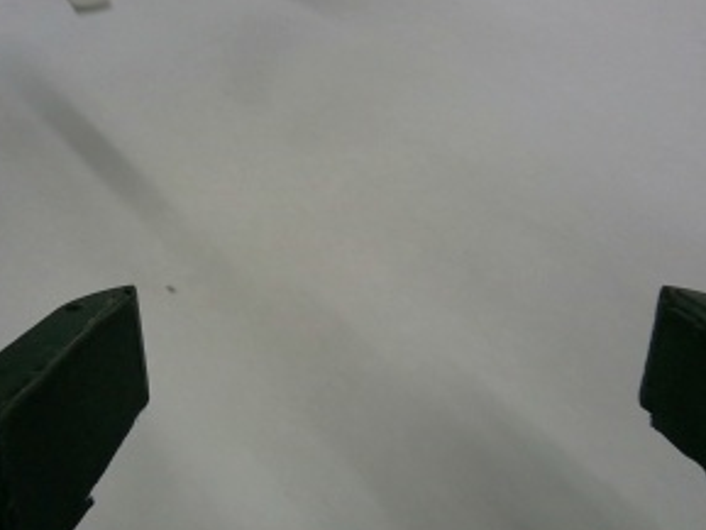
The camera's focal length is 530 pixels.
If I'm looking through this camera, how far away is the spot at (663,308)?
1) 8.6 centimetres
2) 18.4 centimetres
1

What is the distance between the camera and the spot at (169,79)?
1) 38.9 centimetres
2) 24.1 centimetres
2

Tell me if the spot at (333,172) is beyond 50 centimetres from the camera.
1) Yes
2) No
2

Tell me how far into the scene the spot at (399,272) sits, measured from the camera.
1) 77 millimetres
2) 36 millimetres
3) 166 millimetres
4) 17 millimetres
3

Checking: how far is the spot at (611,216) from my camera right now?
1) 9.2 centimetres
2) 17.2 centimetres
2

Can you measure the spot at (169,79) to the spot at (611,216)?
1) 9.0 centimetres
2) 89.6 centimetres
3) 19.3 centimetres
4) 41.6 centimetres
3

